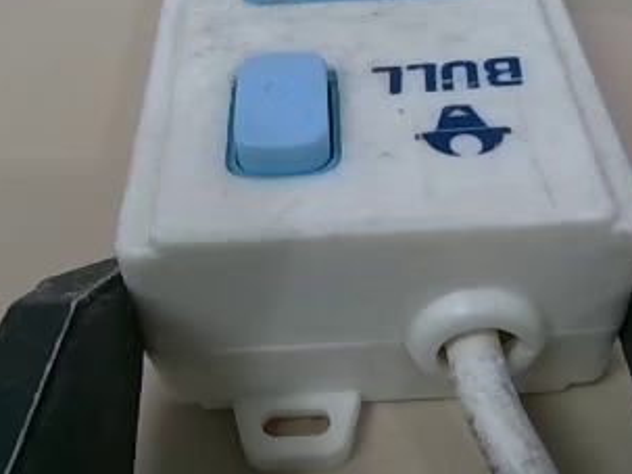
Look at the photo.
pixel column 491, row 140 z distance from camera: 0.090 m
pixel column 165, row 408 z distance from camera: 0.109 m
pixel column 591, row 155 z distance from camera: 0.088 m
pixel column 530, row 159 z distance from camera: 0.087 m
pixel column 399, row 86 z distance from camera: 0.097 m
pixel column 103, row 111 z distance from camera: 0.146 m
